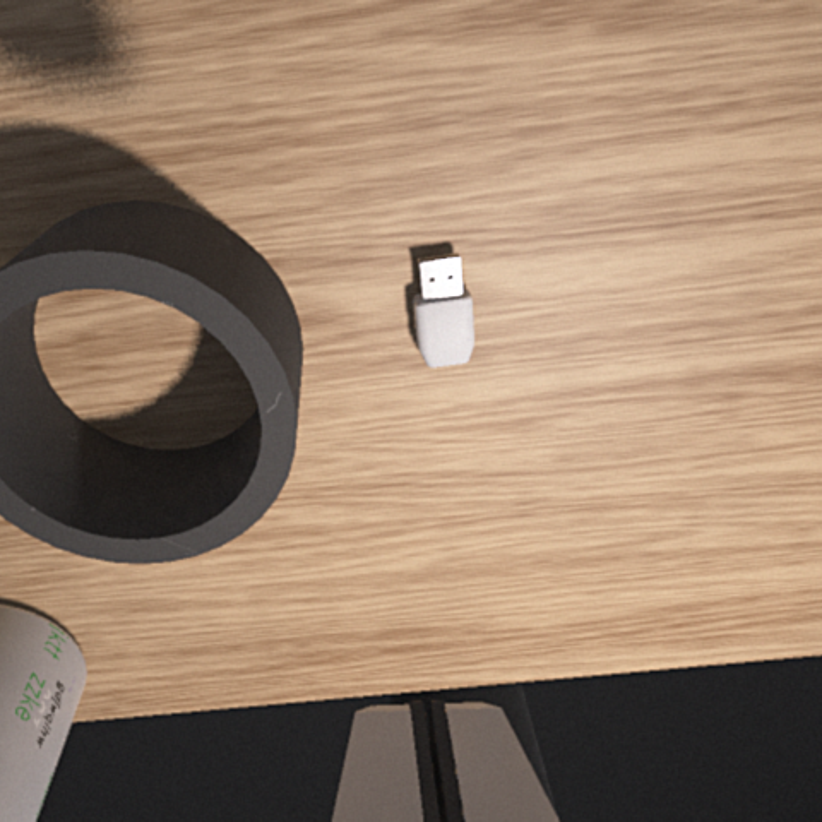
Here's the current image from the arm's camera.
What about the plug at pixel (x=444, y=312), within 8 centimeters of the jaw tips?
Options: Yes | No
No
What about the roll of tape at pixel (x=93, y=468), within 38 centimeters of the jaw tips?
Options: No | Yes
Yes
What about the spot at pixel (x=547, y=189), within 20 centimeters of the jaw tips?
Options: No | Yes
Yes
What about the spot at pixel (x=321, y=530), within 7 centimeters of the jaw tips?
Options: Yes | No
No
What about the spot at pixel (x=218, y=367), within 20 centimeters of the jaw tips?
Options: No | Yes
Yes
